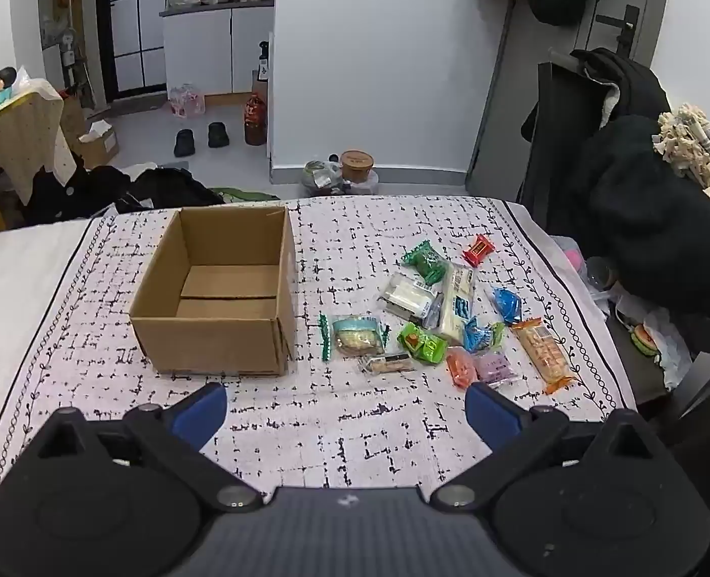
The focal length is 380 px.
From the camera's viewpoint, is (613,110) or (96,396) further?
(613,110)

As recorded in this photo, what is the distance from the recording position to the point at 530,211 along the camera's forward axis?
2.139ft

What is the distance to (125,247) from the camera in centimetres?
54.1

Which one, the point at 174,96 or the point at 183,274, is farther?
the point at 174,96

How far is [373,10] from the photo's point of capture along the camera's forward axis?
1.127m

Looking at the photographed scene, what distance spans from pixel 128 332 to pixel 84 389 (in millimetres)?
104

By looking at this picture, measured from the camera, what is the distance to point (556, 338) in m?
0.470

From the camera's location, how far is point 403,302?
0.476 metres

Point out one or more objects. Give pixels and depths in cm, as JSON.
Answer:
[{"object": "patterned cloth", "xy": [352, 439], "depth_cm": 33.6}, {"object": "long white pack", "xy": [458, 303], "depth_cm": 48.0}, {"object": "orange cracker pack", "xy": [543, 353], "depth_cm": 42.8}, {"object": "red bar", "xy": [479, 250], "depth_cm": 57.4}, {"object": "green pack", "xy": [425, 260], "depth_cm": 53.2}]

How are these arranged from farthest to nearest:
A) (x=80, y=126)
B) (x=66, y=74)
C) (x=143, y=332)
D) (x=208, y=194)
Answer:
(x=66, y=74) → (x=80, y=126) → (x=208, y=194) → (x=143, y=332)

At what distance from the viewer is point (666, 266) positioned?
1.399ft

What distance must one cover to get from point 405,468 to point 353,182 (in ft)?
4.374

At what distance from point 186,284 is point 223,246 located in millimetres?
75

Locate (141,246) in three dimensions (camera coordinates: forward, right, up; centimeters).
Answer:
(54.6, -35.0, 7.1)

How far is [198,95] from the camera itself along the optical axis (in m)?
2.087

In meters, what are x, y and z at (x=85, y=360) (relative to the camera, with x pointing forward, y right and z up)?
(0.377, -0.339, -0.089)

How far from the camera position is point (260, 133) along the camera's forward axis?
1776 millimetres

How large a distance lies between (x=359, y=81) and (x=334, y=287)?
1165 millimetres
